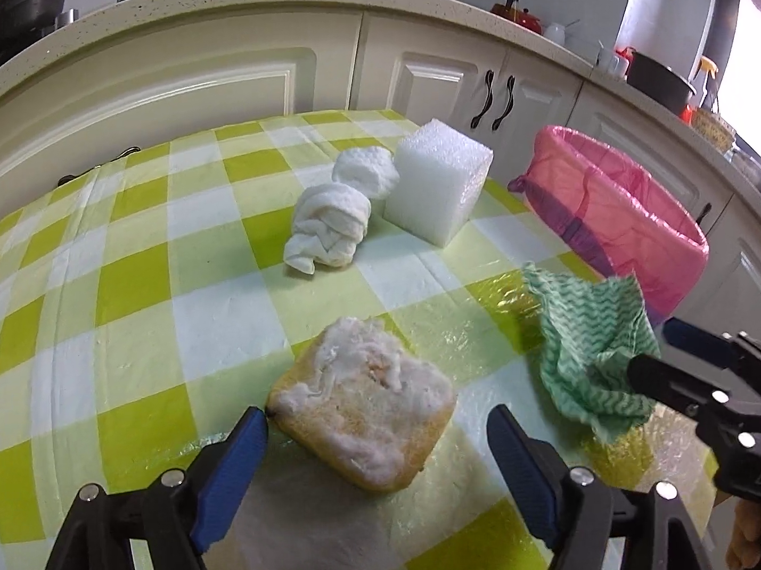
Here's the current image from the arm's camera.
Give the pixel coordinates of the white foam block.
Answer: (438,180)
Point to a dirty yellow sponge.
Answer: (363,407)
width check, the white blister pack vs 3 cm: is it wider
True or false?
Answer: The camera can't see the white blister pack from here.
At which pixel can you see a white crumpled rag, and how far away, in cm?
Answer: (332,225), 16.9 cm
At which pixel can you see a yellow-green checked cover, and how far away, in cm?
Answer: (130,273), 17.1 cm
